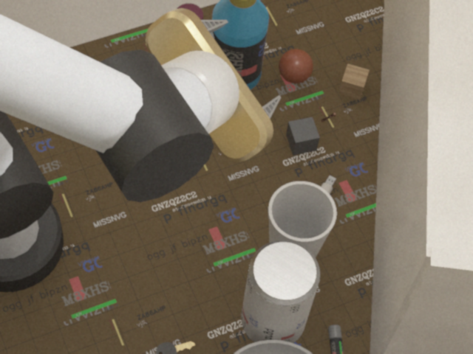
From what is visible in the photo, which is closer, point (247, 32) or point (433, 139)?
point (433, 139)

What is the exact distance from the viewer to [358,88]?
1183 mm

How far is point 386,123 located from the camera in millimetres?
1126

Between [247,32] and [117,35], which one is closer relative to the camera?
[247,32]

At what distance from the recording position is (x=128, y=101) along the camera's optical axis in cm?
78.9

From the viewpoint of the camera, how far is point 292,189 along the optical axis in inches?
40.54

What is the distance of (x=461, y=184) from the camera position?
84.9 centimetres

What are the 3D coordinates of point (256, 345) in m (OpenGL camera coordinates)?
(0.020, -0.164, -1.005)

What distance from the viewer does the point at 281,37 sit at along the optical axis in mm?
1239

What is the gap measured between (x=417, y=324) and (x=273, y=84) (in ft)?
1.292

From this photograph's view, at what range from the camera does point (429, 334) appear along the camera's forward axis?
36.63 inches

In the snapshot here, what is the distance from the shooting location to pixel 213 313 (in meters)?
1.059

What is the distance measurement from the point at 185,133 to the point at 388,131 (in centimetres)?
37.5

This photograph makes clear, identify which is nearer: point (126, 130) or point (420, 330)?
point (126, 130)

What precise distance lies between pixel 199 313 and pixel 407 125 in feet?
0.938

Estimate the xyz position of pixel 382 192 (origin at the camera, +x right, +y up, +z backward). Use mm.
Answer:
(155, -17, -1096)
